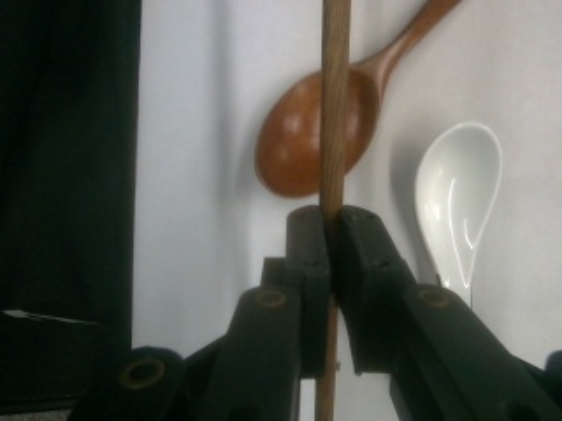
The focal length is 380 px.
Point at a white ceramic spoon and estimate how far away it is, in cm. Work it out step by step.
Location: (459, 176)
Edges: (437, 268), (470, 123)
Size in the image = sqrt((470 - 437)**2 + (268 - 123)**2) = 149 px
True size ~ 6.4 cm
Distance = focal length * true size / size in the image = 380 * 6.4 / 149 = 16.3 cm
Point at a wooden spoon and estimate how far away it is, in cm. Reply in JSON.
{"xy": [287, 151], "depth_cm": 14.5}
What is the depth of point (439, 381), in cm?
5.3
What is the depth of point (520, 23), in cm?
19.1
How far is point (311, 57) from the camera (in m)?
0.167
